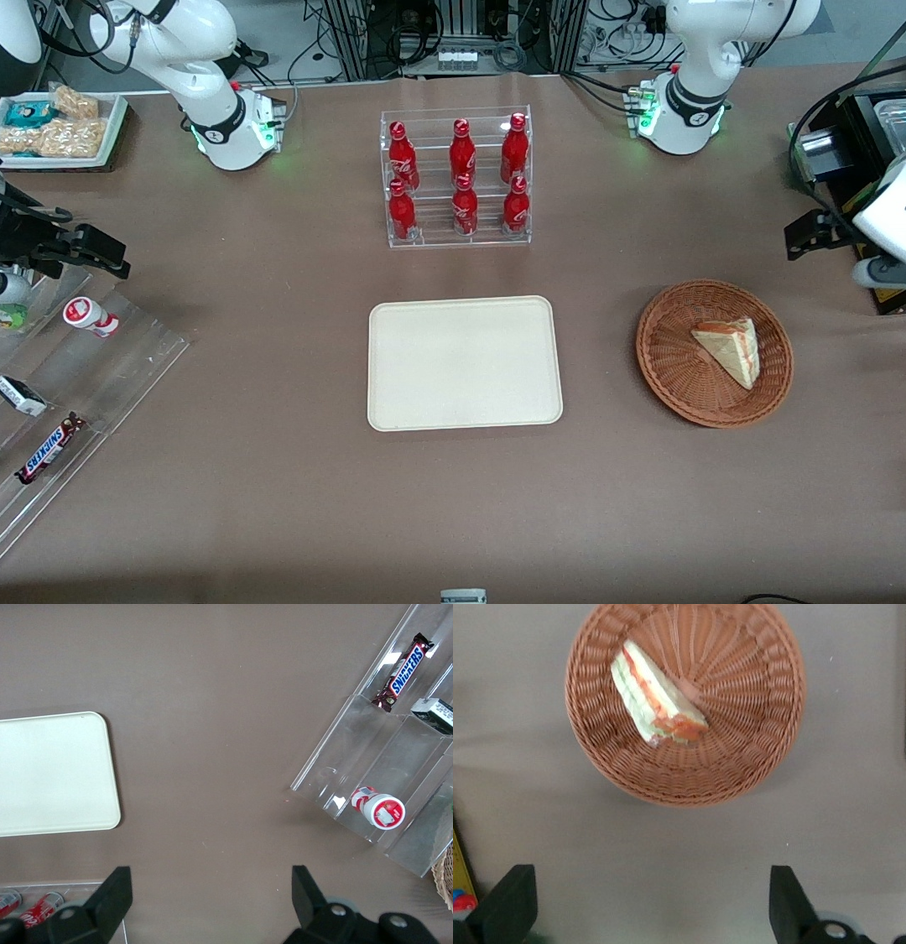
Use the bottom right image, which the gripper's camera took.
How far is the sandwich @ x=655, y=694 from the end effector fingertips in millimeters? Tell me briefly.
I estimate 295 mm.
